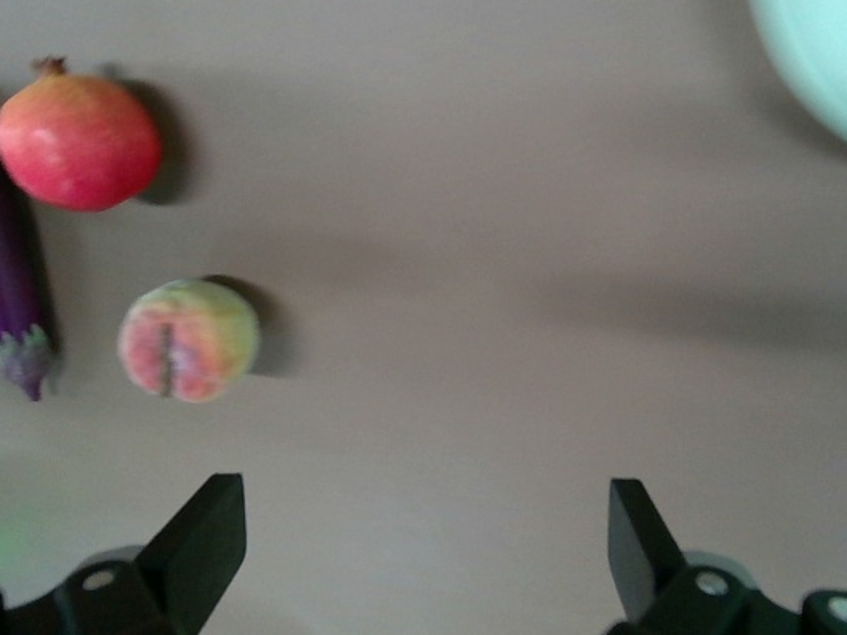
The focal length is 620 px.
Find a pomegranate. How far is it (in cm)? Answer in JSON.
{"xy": [79, 141], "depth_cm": 33.1}
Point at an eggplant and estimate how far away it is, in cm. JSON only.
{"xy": [4, 266], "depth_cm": 42.8}
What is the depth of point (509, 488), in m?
0.422
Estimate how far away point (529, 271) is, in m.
0.359
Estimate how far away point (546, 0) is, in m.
0.302
